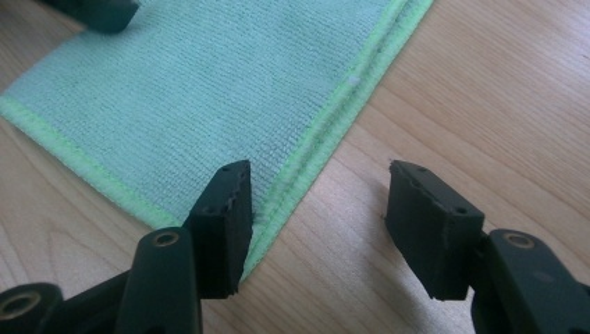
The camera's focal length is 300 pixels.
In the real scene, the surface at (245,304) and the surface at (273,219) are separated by 3.0cm, point to point.
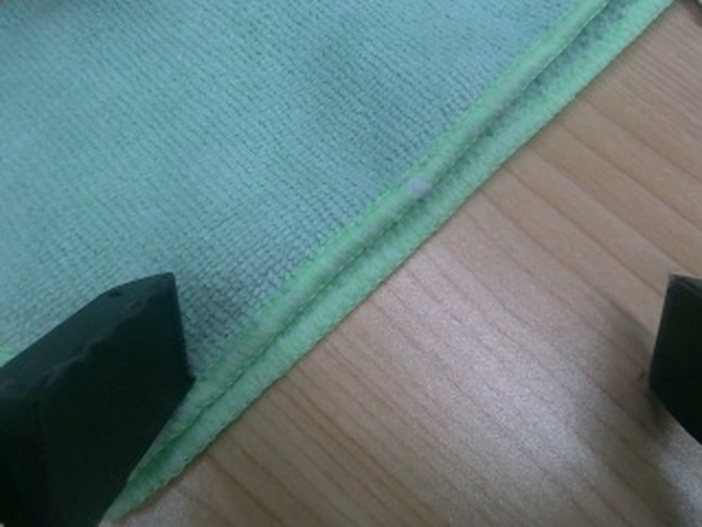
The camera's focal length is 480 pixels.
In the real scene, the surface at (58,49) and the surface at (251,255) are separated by 8.2cm, point to point.
